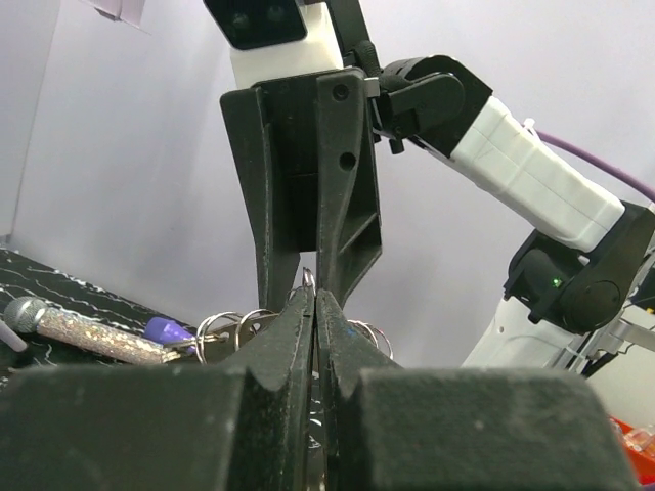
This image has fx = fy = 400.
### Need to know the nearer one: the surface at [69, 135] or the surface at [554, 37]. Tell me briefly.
The nearer one is the surface at [554, 37].

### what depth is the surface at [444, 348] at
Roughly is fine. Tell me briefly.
The depth is 75 cm.

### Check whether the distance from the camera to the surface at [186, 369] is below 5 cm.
Yes

